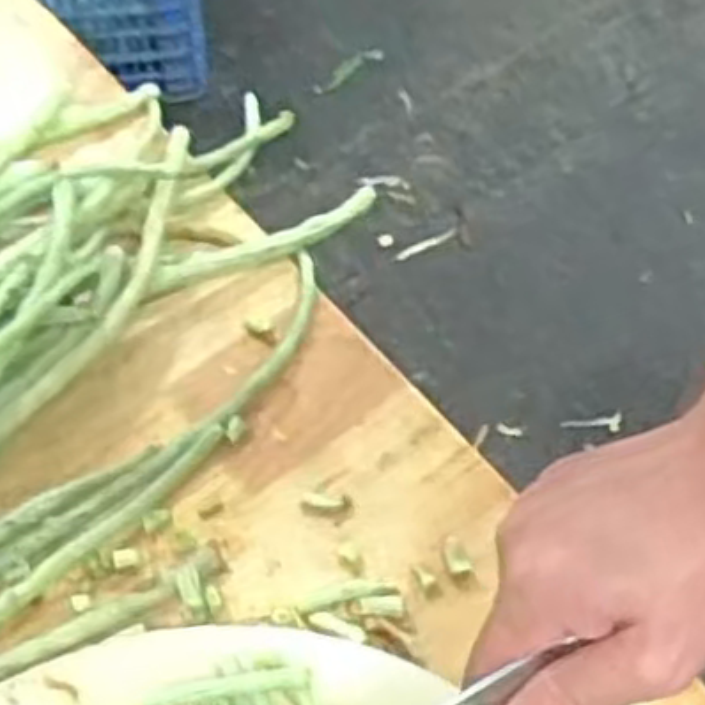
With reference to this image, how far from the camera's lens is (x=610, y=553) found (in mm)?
374

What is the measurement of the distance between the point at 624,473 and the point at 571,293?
1183mm

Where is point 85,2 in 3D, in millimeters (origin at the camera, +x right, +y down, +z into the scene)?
(-331, -435, 1585)

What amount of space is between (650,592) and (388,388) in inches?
11.03

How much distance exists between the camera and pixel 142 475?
0.595 m

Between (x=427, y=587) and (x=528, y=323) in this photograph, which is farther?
(x=528, y=323)

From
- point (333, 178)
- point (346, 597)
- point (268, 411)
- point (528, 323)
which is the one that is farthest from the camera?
point (333, 178)

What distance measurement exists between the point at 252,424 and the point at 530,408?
2.930ft

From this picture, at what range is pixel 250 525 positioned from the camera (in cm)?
58.9

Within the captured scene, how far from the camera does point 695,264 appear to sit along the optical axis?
5.081ft

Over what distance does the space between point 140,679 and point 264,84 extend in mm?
1325

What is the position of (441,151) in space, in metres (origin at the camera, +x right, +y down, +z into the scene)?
(0.125, -0.276, 1.703)

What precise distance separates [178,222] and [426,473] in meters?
0.202

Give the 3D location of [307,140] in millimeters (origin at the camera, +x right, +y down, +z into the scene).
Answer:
(-60, -286, 1692)

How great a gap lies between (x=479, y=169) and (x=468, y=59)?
0.699 ft

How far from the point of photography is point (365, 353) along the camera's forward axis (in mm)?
650

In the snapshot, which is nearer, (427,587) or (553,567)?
(553,567)

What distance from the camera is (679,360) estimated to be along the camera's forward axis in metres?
1.485

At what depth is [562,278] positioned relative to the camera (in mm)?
1571

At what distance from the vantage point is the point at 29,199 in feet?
2.190

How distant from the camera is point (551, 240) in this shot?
5.272 feet

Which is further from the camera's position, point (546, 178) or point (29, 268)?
point (546, 178)

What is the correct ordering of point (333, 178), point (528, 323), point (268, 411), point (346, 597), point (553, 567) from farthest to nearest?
point (333, 178)
point (528, 323)
point (268, 411)
point (346, 597)
point (553, 567)
